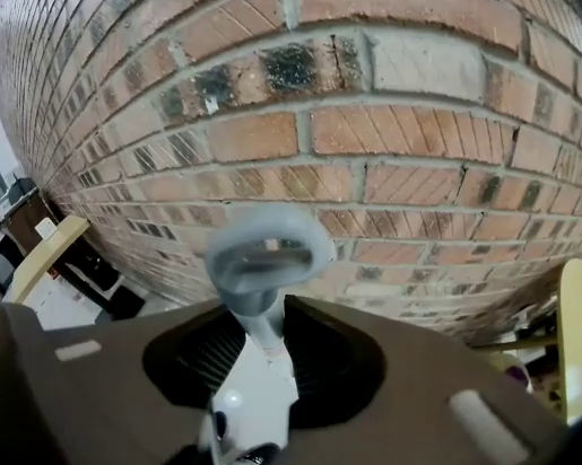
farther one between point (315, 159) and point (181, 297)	point (181, 297)
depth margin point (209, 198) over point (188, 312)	173 millimeters
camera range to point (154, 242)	413 millimeters
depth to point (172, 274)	568 millimeters
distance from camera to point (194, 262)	426 millimeters
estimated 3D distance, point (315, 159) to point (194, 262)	419 millimeters
